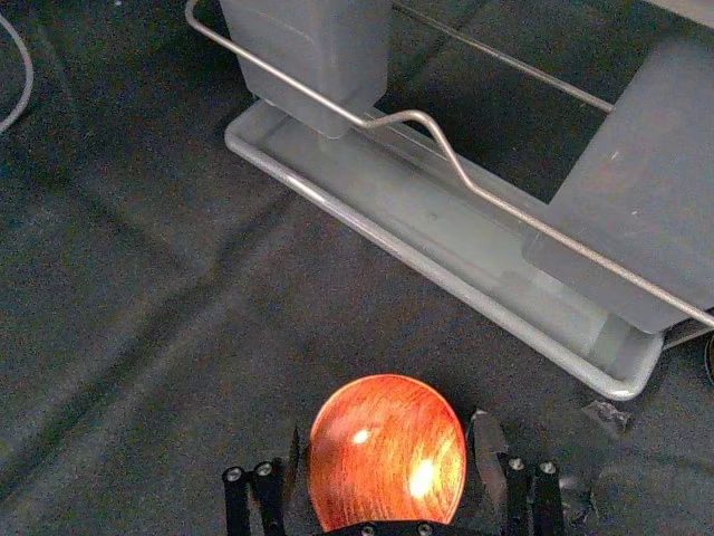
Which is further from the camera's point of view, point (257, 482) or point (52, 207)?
point (52, 207)

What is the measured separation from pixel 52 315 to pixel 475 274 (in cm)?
20.4

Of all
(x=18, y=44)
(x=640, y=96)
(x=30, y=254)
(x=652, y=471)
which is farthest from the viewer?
(x=18, y=44)

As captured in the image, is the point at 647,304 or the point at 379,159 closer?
the point at 647,304

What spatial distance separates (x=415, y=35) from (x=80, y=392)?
28.4 cm

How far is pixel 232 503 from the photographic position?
12.0 centimetres

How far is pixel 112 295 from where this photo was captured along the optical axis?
0.21m

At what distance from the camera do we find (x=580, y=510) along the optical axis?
176 mm

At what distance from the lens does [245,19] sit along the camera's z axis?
0.18 meters

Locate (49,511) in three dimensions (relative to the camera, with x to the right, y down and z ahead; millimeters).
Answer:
(-124, 98, 176)

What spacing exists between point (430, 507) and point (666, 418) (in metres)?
0.12

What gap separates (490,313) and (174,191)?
17.5cm

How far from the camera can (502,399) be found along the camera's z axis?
19.4 cm

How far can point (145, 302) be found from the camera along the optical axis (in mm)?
212

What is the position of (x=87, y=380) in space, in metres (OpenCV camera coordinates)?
(-0.121, 0.050, 0.196)

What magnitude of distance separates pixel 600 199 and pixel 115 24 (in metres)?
0.32

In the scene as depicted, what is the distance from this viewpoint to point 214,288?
8.45 inches

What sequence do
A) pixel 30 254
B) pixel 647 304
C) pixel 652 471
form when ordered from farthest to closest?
1. pixel 30 254
2. pixel 652 471
3. pixel 647 304

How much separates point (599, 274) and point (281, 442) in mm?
130

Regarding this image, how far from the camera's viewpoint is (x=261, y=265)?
0.720ft

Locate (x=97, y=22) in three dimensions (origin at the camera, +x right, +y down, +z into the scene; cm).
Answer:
(-17.4, -16.5, 29.2)

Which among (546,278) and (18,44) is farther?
(18,44)

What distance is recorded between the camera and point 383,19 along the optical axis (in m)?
0.17
